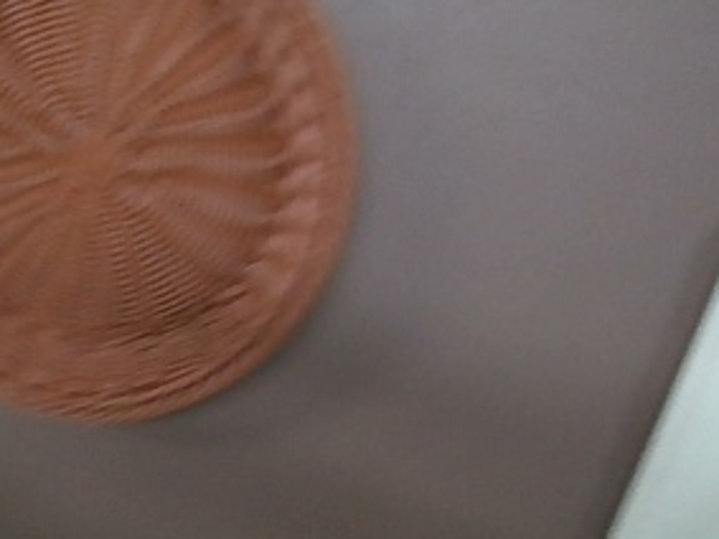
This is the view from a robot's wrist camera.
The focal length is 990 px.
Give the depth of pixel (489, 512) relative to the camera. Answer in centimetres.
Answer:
Somewhere near 60.9 centimetres.
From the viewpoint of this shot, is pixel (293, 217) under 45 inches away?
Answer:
yes
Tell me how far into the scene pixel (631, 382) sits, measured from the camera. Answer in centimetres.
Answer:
59.7 centimetres from the camera.
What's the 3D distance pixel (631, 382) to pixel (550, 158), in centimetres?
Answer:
I get 13.9 centimetres.
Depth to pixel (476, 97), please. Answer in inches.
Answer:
Close to 22.5 inches.
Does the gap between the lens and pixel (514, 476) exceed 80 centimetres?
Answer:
no
